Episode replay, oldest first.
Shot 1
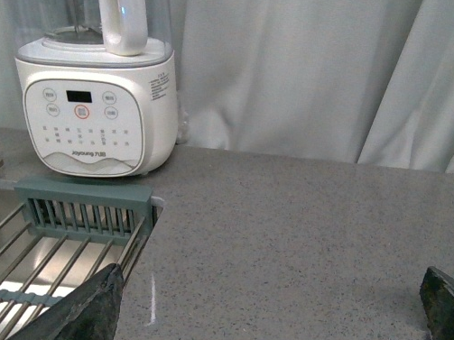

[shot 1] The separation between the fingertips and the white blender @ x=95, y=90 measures 42.1 centimetres.
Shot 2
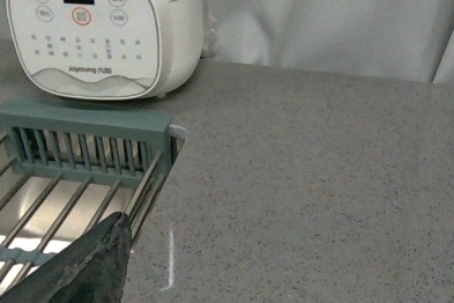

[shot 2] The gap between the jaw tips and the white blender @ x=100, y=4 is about 42.5 centimetres.
